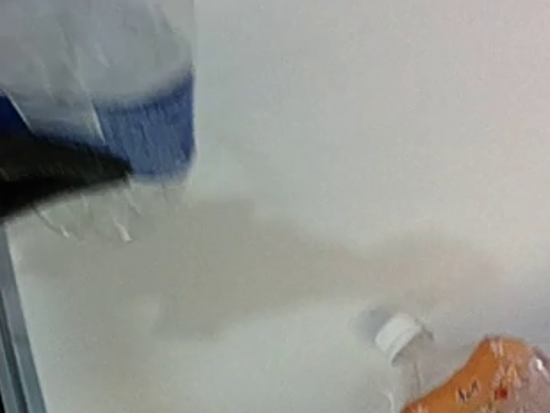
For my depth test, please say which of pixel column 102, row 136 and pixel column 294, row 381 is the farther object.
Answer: pixel column 294, row 381
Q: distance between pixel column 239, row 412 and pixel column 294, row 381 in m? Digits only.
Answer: 0.042
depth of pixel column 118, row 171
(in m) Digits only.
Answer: 0.212
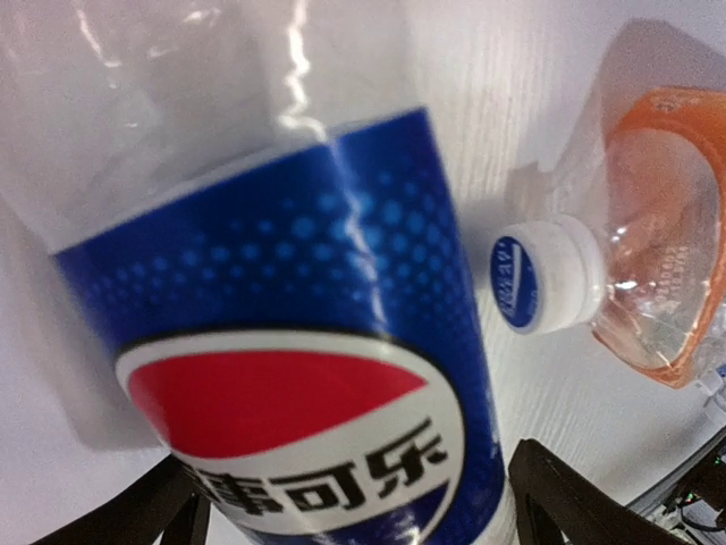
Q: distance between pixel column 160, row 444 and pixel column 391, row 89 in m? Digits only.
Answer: 0.119
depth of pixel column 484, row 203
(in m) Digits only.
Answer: 0.104
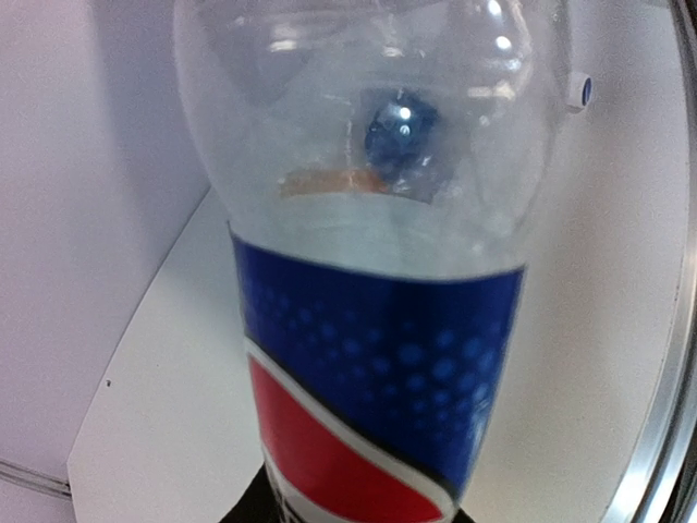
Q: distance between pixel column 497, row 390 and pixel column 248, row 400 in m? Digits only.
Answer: 0.218
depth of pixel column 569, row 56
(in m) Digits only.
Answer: 0.278
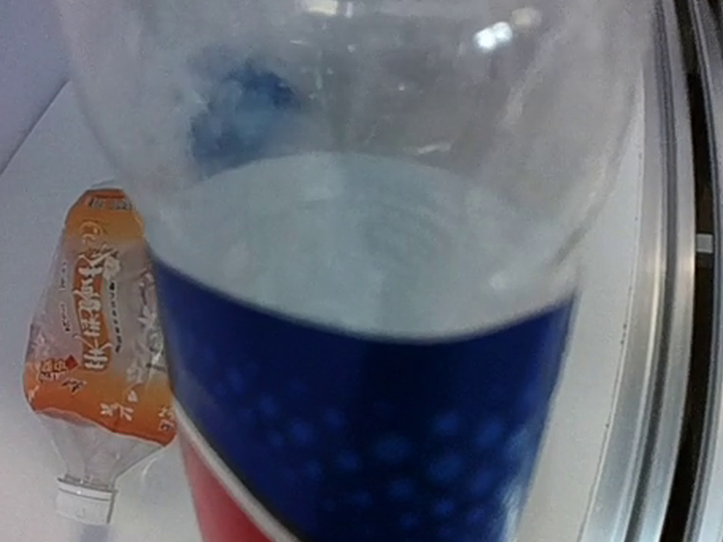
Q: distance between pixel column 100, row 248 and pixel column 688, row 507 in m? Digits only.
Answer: 0.307
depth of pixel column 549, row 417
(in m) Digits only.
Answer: 0.209
